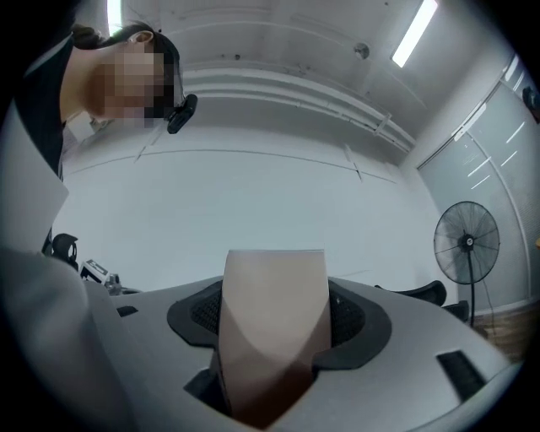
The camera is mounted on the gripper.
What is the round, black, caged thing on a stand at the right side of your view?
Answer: A pedestal fan.
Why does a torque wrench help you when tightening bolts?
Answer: It lets you tighten a bolt to a set torque, so it is neither too loose nor overtightened.
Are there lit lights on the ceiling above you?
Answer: Yes, long bright ones.
From the camera's point of view, which is nearer: the spot at (x=274, y=296) or the surface at (x=358, y=261)?
Answer: The spot at (x=274, y=296).
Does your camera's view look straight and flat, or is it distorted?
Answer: It is distorted by a wide fisheye lens, with curved lines and dark corners.
